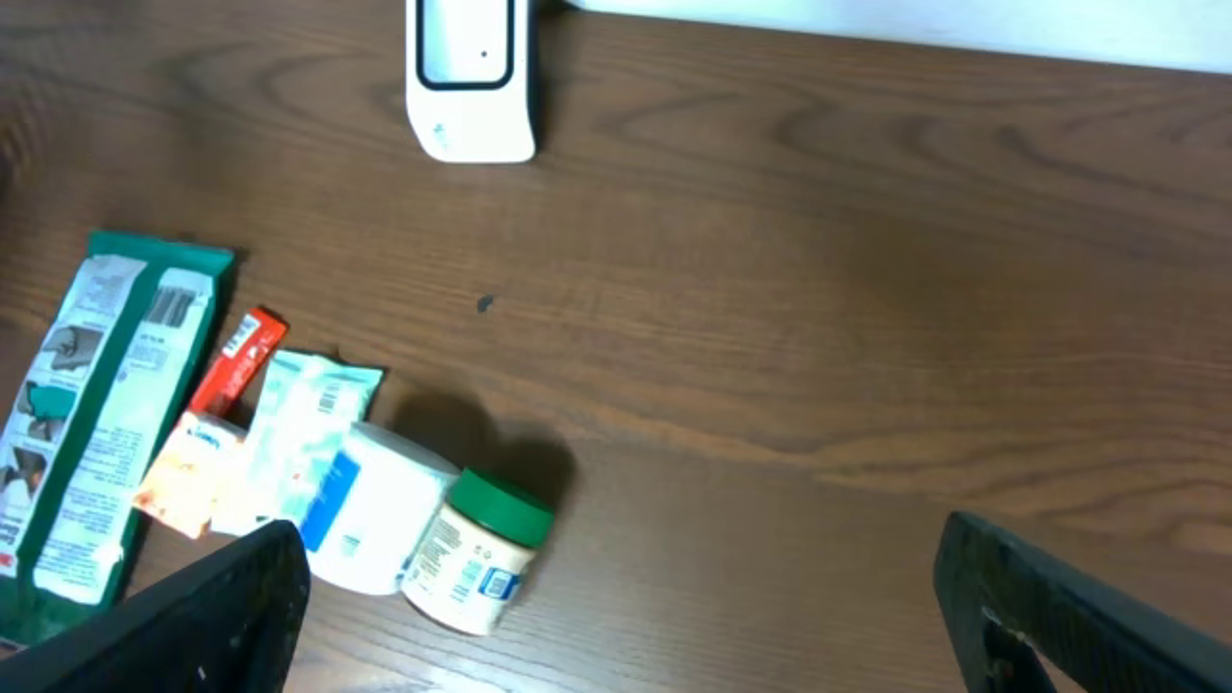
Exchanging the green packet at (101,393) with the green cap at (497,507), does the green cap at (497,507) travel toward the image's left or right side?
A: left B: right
A
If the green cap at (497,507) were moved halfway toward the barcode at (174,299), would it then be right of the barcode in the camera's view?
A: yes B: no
A
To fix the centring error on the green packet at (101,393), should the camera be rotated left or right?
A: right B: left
B
